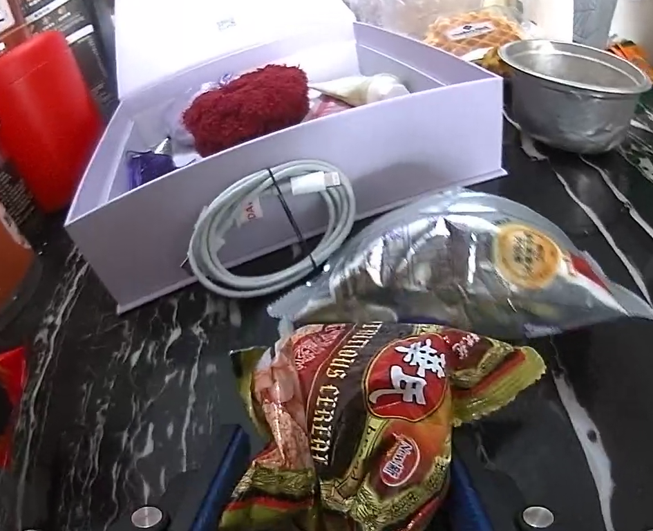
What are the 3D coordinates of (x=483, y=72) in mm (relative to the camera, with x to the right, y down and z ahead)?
(81, -105, 199)

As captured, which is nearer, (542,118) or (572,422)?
(572,422)

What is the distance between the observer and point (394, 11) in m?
0.328

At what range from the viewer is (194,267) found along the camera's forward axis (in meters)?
0.178

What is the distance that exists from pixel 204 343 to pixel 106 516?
0.277 ft

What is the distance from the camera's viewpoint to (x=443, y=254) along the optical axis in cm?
13.2

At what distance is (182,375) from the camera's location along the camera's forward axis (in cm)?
16.7

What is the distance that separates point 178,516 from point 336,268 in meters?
0.096

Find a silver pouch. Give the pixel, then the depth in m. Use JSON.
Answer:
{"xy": [463, 269], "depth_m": 0.130}

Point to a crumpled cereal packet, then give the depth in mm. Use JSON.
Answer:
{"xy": [373, 422], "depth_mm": 89}

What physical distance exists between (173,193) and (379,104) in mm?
98

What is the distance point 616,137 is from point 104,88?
0.463 m

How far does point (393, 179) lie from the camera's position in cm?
20.6

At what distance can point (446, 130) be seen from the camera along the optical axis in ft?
0.646

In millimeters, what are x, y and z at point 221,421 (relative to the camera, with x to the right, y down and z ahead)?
(-39, 57, 147)

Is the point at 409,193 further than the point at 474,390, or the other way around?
the point at 409,193

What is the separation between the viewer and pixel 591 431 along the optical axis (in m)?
0.112

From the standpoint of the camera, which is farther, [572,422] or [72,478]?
[72,478]

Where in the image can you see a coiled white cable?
(273, 224)

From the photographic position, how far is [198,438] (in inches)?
5.64
